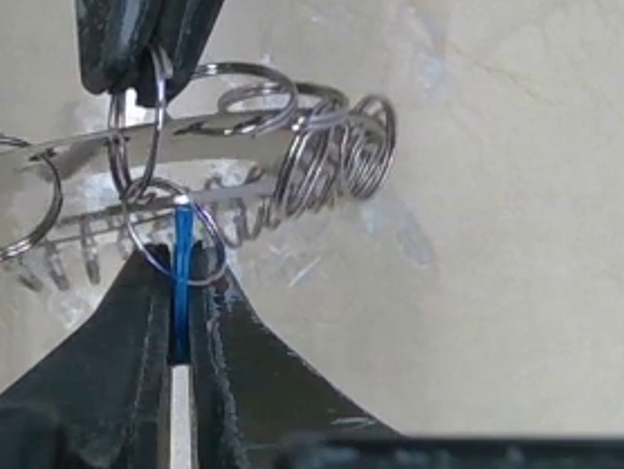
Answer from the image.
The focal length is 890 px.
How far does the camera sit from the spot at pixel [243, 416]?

About 7.9 cm.

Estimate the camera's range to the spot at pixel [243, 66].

About 37.7 cm.

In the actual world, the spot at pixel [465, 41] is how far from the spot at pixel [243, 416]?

About 36.5 cm.

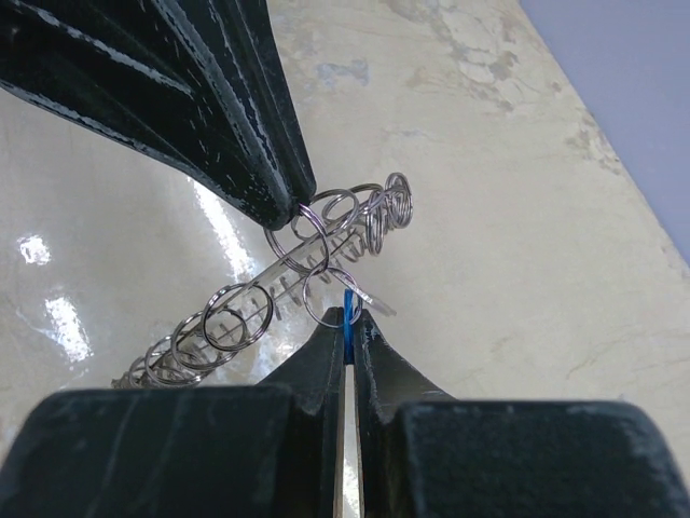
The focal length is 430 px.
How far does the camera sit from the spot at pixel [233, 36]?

About 8.6 cm.

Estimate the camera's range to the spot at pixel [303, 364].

About 9.2 cm.

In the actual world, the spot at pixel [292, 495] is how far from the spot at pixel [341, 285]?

About 32.1 cm.

